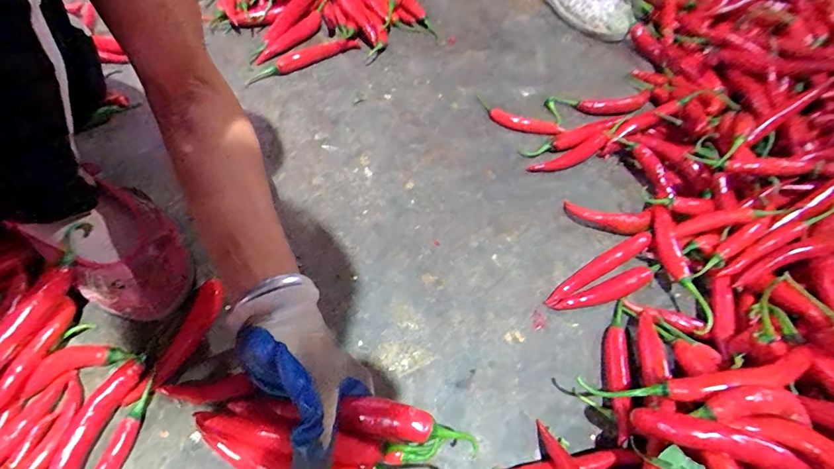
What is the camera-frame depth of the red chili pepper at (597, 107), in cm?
53.8
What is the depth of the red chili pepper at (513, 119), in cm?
51.7
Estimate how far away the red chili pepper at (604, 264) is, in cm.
40.9
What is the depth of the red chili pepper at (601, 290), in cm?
39.1
